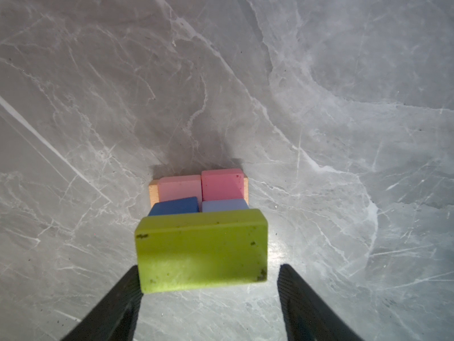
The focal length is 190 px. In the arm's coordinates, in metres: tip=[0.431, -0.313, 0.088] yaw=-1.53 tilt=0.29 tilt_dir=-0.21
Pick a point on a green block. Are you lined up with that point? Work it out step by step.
Green block: pixel (196, 250)
Going straight down, the gripper lands at: (210, 278)
Offset right in the picture ≈ -0.006 m
Offset up in the picture ≈ 0.017 m
Picture right, in the arm's axes = (cos(yaw), sin(yaw)) = (cos(-1.53), sin(-1.53)) = (0.041, -0.999)
Picture up, in the arm's axes = (-sin(yaw), cos(yaw)) = (0.999, 0.041)
Move = offset right × picture right + offset up × picture up = -0.006 × (0.041, -0.999) + 0.017 × (0.999, 0.041) = (0.017, 0.007) m
New position = tip + move = (0.431, -0.313) + (0.017, 0.007) = (0.448, -0.306) m
Length of the move = √(0.017² + 0.007²) = 0.018 m
Lined up (within 0.02 m)? 0.018 < 0.02, so yes
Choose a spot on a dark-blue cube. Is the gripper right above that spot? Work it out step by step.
Dark-blue cube: pixel (187, 205)
Going straight down, the gripper lands at: (210, 278)
Offset right in the picture ≈ -0.011 m
Offset up in the picture ≈ 0.024 m
Picture right, in the arm's axes = (cos(yaw), sin(yaw)) = (cos(-1.53), sin(-1.53)) = (0.041, -0.999)
Picture up, in the arm's axes = (-sin(yaw), cos(yaw)) = (0.999, 0.041)
Move = offset right × picture right + offset up × picture up = -0.011 × (0.041, -0.999) + 0.024 × (0.999, 0.041) = (0.024, 0.012) m
New position = tip + move = (0.431, -0.313) + (0.024, 0.012) = (0.455, -0.301) m
Length of the move = √(0.024² + 0.012²) = 0.027 m
Lined up (within 0.02 m)? 0.027 ≥ 0.02, so no
